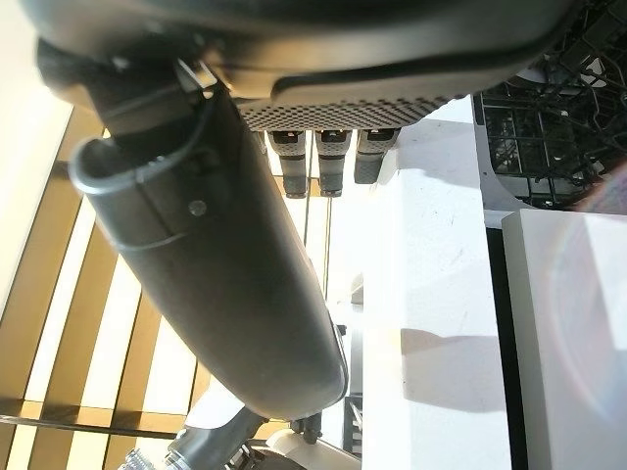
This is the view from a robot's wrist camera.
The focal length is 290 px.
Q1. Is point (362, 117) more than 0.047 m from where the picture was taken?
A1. Yes.

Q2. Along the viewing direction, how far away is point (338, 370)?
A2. 9.9 cm.

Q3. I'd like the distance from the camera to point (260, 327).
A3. 7.0 cm.

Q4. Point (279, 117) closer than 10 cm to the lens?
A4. Yes.

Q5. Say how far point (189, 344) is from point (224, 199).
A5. 3.9 cm.

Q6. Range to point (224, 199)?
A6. 5.4 cm.

